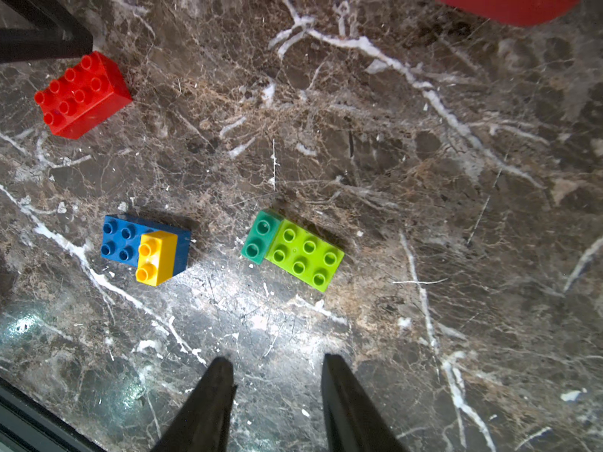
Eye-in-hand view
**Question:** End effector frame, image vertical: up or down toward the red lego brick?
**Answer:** up

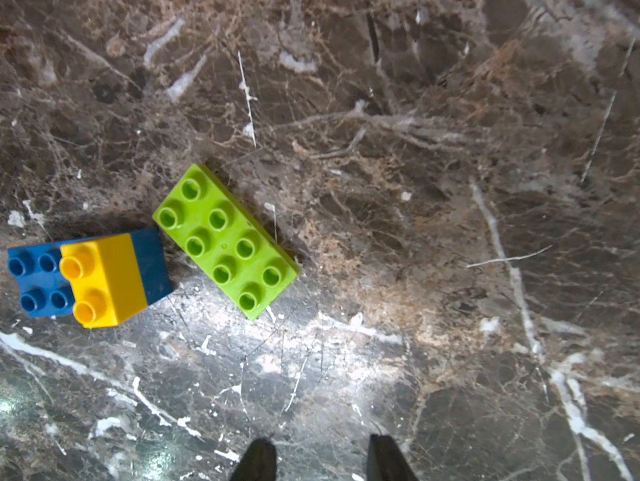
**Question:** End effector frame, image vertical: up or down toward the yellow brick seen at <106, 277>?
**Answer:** up

